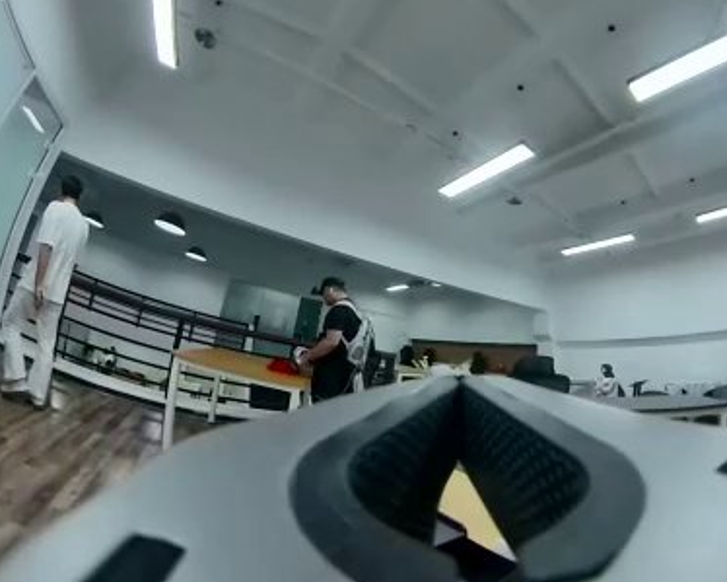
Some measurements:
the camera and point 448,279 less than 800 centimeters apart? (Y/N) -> Y
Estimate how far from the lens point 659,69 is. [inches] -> about 32.4 inches
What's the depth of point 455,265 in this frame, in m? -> about 4.469 meters
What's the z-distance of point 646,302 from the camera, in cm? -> about 356.9 centimeters
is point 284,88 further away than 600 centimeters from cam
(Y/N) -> N
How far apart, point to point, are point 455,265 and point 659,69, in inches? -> about 148.3 inches
